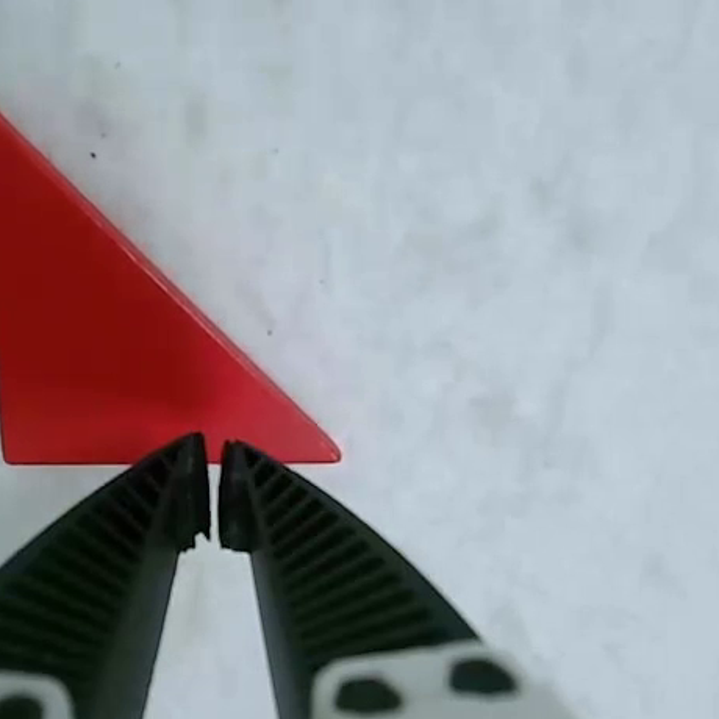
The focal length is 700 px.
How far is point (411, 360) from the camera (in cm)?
14.3
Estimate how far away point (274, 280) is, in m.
0.14
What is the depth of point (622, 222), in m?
0.14
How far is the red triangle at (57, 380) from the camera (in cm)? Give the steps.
True span ≈ 4.8 cm
Opposite edges: (0, 439), (163, 273)
Span in pixels = √((163 − 0)² + (439 − 273)²) = 233 px
Distance from the camera = focal length × true span / span in pixels = 700 × 4.8 / 233 = 14.4 cm
